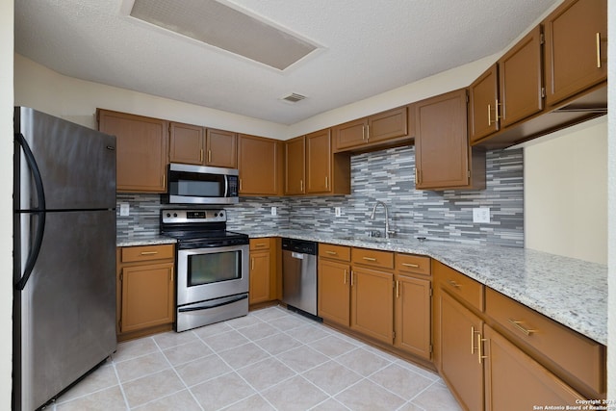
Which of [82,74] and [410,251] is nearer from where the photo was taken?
[410,251]

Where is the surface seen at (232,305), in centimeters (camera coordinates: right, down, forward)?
(-82, 108, 320)

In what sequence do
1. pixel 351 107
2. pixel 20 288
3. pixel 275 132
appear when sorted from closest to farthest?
pixel 20 288 < pixel 351 107 < pixel 275 132

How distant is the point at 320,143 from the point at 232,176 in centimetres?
110

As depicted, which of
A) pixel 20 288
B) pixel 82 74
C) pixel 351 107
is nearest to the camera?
pixel 20 288

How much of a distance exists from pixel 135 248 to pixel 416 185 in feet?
8.44

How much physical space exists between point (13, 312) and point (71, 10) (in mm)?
1814

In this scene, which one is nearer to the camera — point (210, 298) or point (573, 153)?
point (573, 153)

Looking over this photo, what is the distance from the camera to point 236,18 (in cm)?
190

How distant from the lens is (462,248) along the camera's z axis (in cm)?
224

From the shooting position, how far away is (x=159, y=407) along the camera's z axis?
1.78 meters

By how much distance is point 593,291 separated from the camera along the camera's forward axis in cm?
111

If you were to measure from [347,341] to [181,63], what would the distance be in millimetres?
2832

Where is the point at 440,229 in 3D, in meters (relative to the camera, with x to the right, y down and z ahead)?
(1.20, 0.22, 2.69)

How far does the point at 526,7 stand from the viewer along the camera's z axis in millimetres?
1792

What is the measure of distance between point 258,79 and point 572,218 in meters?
2.61

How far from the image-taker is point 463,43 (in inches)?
86.3

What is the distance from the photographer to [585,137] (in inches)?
63.2

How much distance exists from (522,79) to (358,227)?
83.9 inches

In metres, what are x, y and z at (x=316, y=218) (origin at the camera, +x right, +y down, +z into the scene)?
(0.11, 0.17, 3.98)

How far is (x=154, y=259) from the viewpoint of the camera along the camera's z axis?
2.78m

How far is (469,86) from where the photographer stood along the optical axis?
2264 mm
